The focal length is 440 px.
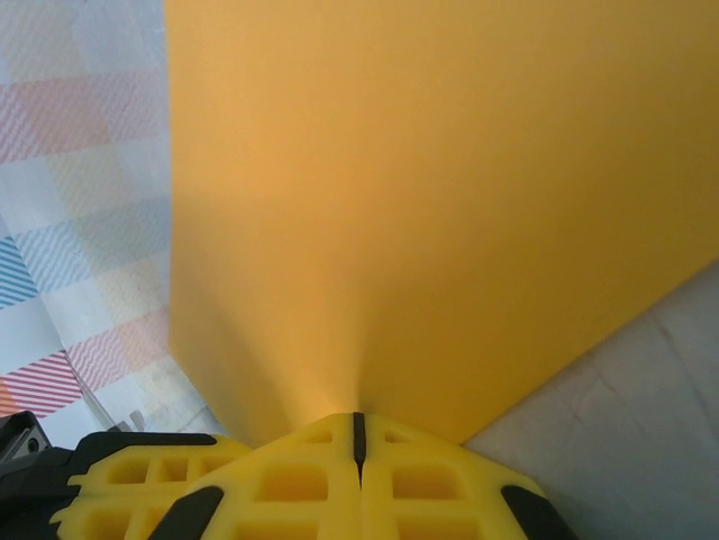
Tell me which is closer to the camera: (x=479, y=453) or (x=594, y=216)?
(x=594, y=216)

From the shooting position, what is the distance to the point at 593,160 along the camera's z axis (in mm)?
44

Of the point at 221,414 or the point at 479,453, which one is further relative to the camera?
the point at 221,414

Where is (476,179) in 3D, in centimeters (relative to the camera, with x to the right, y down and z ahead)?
(1.5, -1.1, 5.3)

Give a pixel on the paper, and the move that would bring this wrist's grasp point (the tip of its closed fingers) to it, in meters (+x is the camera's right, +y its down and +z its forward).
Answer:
(427, 191), offset (0.008, -0.046, -0.034)

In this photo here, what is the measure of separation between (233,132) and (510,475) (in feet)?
0.26

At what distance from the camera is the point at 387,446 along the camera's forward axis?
0.07 meters

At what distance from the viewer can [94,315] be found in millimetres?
307

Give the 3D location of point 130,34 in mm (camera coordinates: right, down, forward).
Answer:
(-54, -57, 105)

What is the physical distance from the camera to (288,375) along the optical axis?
113mm

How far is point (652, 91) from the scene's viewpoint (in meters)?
0.04

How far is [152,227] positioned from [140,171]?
0.02 metres

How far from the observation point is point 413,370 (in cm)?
7.6

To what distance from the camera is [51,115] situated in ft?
0.61

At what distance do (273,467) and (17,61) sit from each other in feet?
0.72

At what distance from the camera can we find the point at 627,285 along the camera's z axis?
0.151 ft

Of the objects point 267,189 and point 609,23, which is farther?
point 267,189

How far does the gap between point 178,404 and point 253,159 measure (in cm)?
17.6
